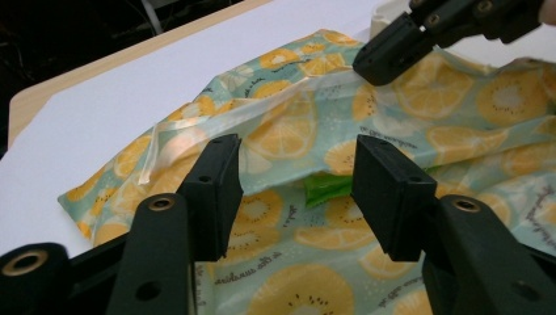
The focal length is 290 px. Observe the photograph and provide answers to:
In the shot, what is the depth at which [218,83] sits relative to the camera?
297 millimetres

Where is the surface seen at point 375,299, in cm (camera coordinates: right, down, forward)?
(5.3, 7.7, 15.4)

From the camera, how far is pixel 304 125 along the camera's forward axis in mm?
171

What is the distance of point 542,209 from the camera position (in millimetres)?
176

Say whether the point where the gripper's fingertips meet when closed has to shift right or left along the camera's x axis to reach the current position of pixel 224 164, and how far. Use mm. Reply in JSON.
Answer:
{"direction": "left", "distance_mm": 26}

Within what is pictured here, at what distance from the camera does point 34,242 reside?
0.245 m

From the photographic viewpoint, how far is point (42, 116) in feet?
1.198

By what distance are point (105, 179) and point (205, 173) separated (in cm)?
19.9

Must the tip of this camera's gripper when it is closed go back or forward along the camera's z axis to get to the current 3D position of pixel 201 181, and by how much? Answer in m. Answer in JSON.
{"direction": "back", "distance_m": 0.036}

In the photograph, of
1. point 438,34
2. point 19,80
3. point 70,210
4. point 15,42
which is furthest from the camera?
point 15,42

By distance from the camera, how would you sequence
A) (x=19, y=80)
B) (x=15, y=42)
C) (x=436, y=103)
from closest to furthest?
(x=436, y=103) < (x=19, y=80) < (x=15, y=42)

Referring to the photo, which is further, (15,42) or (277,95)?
(15,42)

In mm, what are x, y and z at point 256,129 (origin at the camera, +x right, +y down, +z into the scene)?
(-13, -17, 166)

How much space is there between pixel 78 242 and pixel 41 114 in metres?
0.229

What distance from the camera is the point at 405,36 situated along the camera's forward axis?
0.156 meters

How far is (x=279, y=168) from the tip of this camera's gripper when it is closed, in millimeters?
43

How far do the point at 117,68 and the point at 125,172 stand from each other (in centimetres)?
25.1

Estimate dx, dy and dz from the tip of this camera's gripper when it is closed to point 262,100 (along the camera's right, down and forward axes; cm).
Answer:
(-1.9, -4.1, 5.5)

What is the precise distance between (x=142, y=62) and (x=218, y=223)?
41.2 cm

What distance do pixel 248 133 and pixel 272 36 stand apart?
0.963 feet

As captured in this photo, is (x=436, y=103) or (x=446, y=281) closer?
(x=446, y=281)

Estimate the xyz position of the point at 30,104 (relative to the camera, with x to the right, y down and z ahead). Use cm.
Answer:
(-36.1, -7.8, 41.2)

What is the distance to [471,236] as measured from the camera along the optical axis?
0.061 m

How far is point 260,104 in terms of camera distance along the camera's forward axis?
0.167 m

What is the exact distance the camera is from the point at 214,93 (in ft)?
0.946

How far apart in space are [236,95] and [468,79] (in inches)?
7.62

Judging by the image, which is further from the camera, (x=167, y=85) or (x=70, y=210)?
(x=167, y=85)
